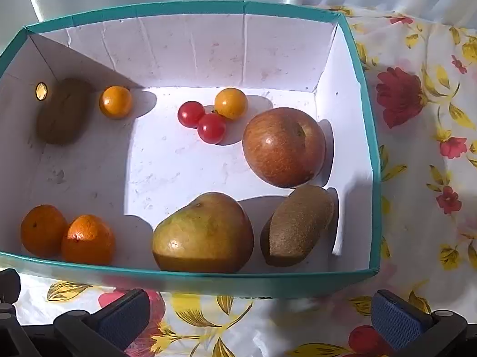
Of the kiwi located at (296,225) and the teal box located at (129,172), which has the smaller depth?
The kiwi
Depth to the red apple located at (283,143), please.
250 millimetres
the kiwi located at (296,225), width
37 millimetres
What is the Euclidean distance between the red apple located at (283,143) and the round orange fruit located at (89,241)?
164 millimetres
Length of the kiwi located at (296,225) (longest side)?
68 millimetres
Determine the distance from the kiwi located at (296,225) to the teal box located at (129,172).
159 millimetres
